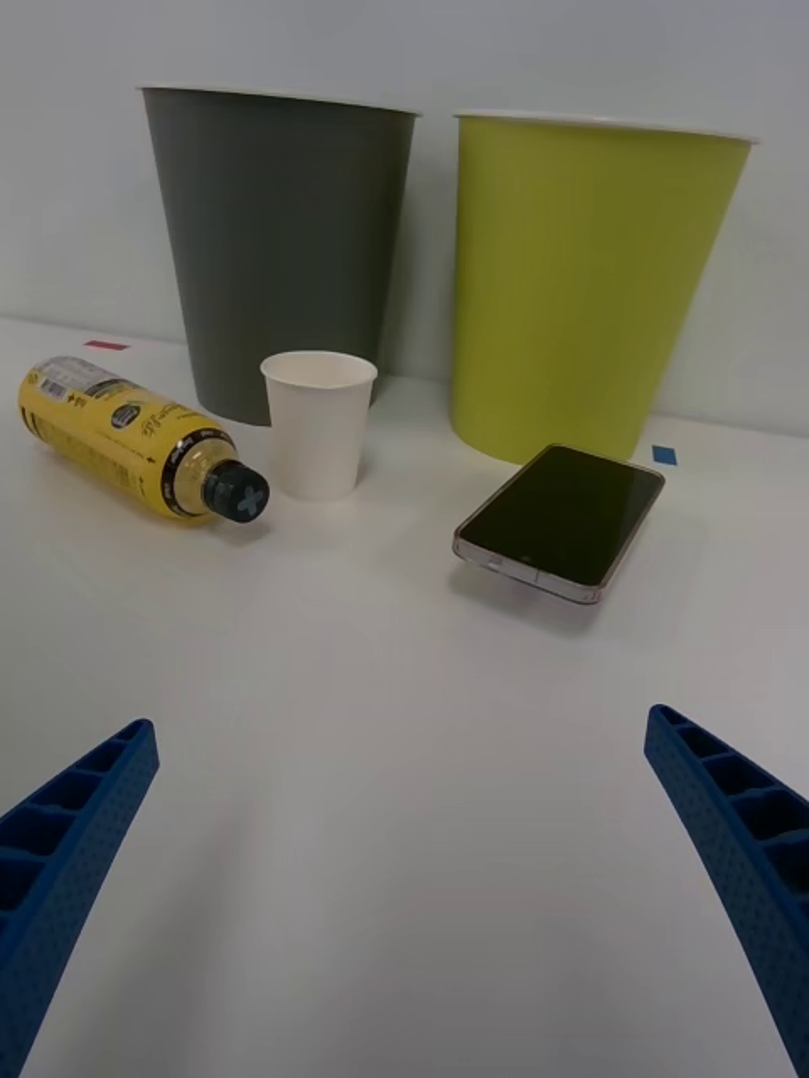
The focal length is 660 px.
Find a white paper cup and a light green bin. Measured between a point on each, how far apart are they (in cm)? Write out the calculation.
White paper cup: at (321, 421), depth ≈ 39.9 cm
Light green bin: at (582, 280), depth ≈ 42.9 cm
Difference in the image plane ≈ 19.3 cm
Depth difference = 42.9 - 39.9 = 3.0 cm
Total distance = √(difference in the image plane² + depth difference²) = √(19.3² + 3.0²) = 19.5 cm
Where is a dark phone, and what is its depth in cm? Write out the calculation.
Pixel: (563, 522)
Edges: (496, 490), (631, 544)
Apparent span = √((631 - 496)² + (544 - 490)²) = 145 px
Actual span ≈ 8.1 cm
Distance from the camera = focal length × actual span / apparent span = 660 × 8.1 / 145 = 36.9 cm
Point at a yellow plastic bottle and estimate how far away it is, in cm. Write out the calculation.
Pixel: (130, 437)
Edges: (117, 489), (169, 401)
Apparent span = √((169 - 117)² + (489 - 401)²) = 102 px
Actual span ≈ 6.1 cm
Distance from the camera = focal length × actual span / apparent span = 660 × 6.1 / 102 = 39.5 cm
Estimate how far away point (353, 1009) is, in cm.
18.4
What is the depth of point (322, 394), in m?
0.387
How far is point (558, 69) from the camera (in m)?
0.514
